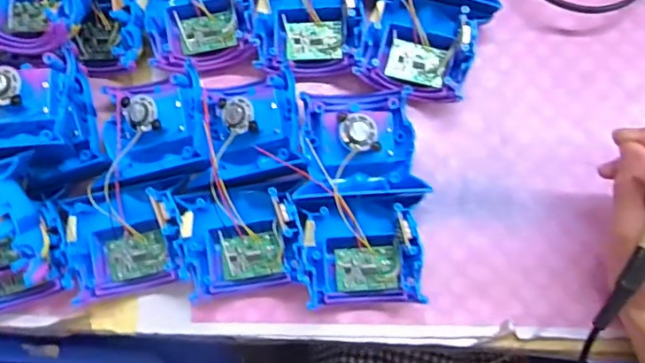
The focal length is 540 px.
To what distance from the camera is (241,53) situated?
16.53 inches

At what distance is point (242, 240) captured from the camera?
0.389 meters

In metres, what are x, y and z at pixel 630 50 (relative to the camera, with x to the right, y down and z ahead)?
(0.244, -0.104, 0.431)

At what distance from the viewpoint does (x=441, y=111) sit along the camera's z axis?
42.7cm

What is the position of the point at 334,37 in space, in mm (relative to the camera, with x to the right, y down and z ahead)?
(9, -111, 420)

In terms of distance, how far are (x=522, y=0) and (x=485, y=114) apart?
0.099 metres

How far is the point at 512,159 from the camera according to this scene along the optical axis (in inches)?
16.47

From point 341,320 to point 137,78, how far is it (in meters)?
0.255

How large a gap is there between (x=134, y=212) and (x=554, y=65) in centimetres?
34.6

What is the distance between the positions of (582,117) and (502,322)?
170mm

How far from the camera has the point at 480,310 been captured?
401 millimetres

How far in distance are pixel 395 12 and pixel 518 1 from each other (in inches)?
3.95

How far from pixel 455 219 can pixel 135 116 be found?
248 mm

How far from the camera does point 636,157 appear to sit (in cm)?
33.6

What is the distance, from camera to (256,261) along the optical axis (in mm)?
386

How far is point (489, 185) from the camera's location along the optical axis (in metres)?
0.417

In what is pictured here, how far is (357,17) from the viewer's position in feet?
1.334

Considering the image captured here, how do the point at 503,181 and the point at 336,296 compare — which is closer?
the point at 336,296

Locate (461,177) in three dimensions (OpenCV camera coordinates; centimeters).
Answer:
(10.7, -0.3, 41.7)
